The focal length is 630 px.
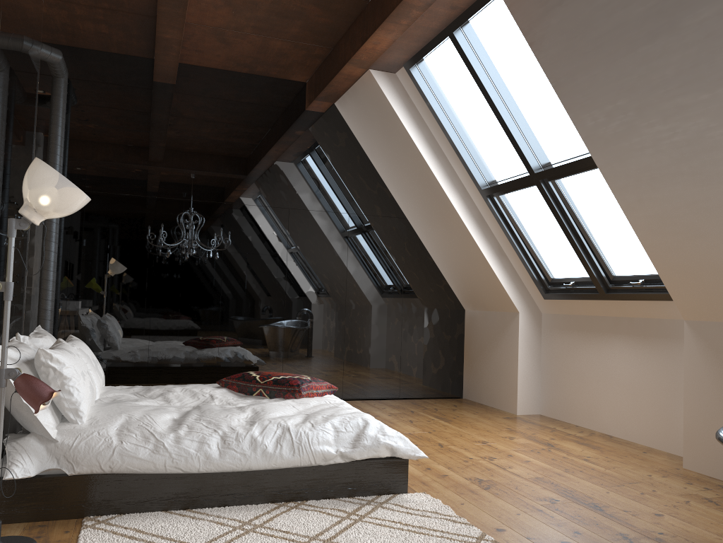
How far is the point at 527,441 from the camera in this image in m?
4.92

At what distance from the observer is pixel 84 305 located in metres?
5.88

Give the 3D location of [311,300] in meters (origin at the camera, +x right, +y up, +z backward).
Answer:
(-0.53, -0.31, -6.60)

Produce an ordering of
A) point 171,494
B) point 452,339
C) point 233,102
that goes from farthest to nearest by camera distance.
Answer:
point 452,339 > point 233,102 > point 171,494

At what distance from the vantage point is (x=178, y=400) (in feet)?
13.0

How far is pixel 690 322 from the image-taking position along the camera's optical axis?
14.0ft

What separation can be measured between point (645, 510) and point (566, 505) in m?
0.41

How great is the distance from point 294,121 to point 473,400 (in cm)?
359

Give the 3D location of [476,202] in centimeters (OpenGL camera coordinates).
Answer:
(110, 66, -603)

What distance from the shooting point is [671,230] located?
3.91m

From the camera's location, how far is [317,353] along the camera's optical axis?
6.61m

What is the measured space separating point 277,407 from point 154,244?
3.04 meters

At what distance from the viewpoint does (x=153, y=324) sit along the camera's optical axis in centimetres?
607

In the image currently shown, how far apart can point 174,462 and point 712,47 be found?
3260 millimetres

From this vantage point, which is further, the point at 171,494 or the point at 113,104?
the point at 113,104

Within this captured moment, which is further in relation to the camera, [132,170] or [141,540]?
[132,170]

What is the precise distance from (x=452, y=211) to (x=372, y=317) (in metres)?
1.53

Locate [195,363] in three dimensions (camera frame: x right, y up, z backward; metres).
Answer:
(-1.64, -0.90, -6.19)

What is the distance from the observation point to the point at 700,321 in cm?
418

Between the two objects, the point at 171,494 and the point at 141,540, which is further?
the point at 171,494

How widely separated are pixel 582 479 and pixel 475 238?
2.70m

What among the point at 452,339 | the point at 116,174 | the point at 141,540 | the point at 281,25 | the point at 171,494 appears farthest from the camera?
the point at 452,339

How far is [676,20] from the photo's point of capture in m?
3.07
